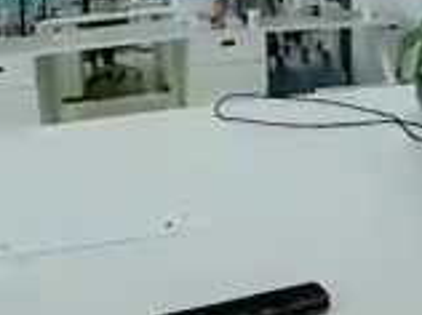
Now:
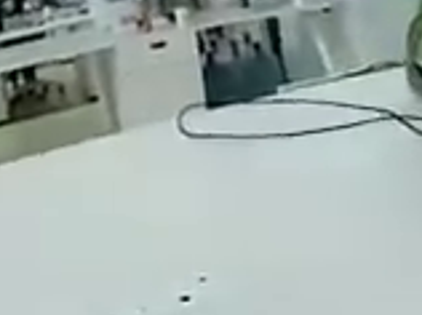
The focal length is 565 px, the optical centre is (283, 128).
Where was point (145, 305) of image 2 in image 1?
[139, 231]
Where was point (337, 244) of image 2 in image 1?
[300, 205]
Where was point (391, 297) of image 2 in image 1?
[321, 244]
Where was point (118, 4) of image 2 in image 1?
out of view
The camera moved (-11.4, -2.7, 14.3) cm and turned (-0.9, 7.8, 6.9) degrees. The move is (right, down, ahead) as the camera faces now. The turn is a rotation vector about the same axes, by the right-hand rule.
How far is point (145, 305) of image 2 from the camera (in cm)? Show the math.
In image 1: (139, 231)
Lens distortion: too large to triangulate
Estimated depth ≈ 46.6 cm
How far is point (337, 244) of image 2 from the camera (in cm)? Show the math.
In image 1: (300, 205)
Lens distortion: small
With the camera's turn undone = (300, 205) rotated by (0.9, -7.8, -6.9) degrees = (232, 198)
Parallax in x = 232 − 337 = -105 px
Pixels from centre = 232 − 283 = -51 px
Depth = (focal length × move right − pixels from centre × move ahead) ÷ parallax = (565 × (-11.4) − (-51) × 14.3) ÷ (-105) = (-6441 − (-729.3)) ÷ (-105) = -5711.7 ÷ (-105) = 54.4 cm
